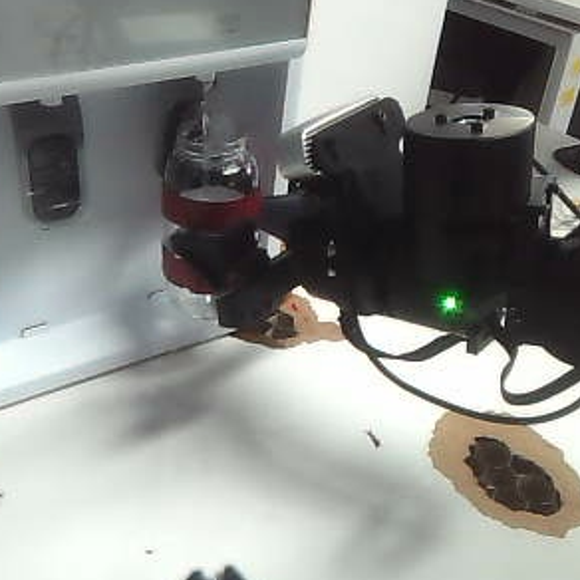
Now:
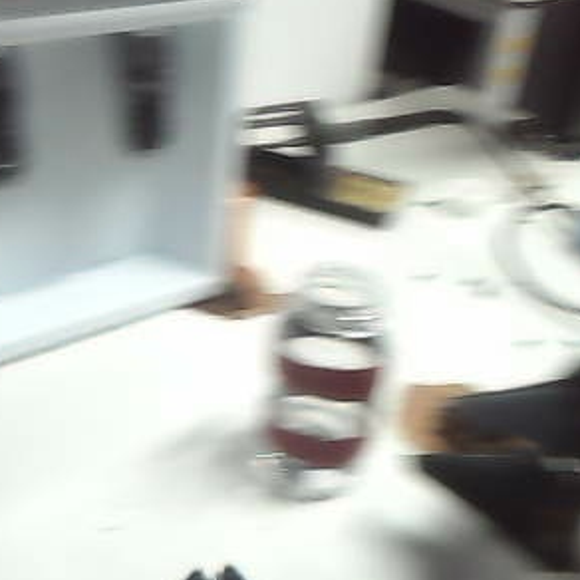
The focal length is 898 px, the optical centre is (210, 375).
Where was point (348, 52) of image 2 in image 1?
[406, 80]
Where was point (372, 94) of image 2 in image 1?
hidden
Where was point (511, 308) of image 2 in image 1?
hidden
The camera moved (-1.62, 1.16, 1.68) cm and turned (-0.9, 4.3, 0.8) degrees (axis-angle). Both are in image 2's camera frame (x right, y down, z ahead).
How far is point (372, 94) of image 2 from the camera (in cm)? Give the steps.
Same point in image 1: hidden, so can't triangulate
Depth by eye ≈ 109.1 cm
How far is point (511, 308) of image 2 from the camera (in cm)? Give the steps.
Same point in image 1: hidden, so can't triangulate
Depth by eye ≈ 71.7 cm
